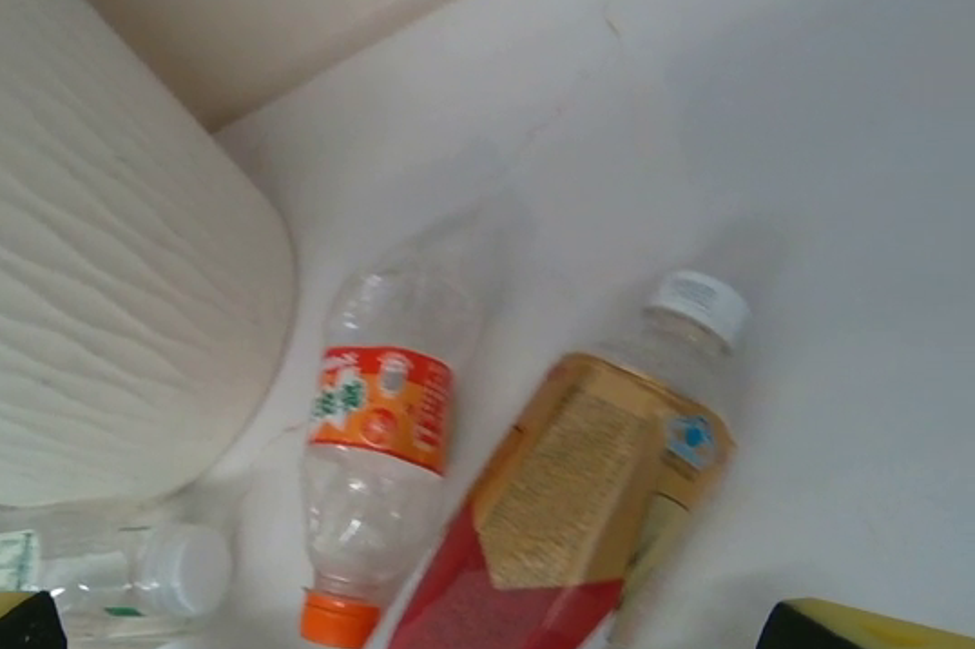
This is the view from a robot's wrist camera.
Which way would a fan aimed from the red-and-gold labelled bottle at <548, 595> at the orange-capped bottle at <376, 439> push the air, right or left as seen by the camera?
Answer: Left
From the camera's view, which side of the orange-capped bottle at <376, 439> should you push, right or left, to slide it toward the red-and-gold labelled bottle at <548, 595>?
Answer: Left
